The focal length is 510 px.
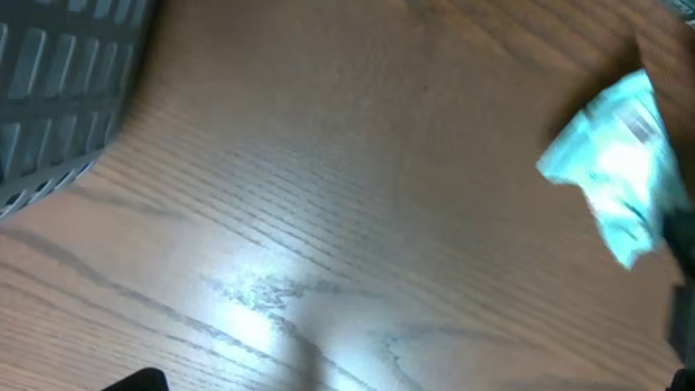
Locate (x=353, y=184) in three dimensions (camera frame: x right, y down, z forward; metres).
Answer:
(0.005, -0.007, 0.350)

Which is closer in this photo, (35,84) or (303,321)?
(35,84)

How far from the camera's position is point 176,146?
0.35 metres

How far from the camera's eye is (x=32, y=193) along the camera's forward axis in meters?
0.25

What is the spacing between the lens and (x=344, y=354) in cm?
37.3

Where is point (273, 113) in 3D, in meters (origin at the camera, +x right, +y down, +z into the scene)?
(-0.047, -0.053, 0.345)

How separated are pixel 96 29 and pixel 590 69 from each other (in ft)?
0.94

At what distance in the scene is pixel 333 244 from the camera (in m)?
0.36

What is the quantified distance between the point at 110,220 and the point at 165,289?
5.9 cm

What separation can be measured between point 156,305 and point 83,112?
159 millimetres

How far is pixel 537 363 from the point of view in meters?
0.37

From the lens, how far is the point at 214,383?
1.256 ft

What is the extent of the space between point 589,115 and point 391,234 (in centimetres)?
15.3

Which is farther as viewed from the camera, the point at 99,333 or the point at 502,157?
the point at 99,333

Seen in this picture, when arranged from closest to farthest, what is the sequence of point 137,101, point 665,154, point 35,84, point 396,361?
point 35,84 → point 665,154 → point 137,101 → point 396,361

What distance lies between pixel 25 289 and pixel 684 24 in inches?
19.03

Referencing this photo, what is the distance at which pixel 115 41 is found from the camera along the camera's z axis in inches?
10.82

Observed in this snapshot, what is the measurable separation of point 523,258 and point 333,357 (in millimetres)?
156

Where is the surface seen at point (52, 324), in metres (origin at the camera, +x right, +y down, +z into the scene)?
(-0.205, 0.091, 0.381)

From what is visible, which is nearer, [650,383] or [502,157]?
[502,157]

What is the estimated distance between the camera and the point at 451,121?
33.9 cm

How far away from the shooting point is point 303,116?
0.34 m

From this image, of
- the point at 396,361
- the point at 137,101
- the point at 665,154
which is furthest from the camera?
the point at 396,361
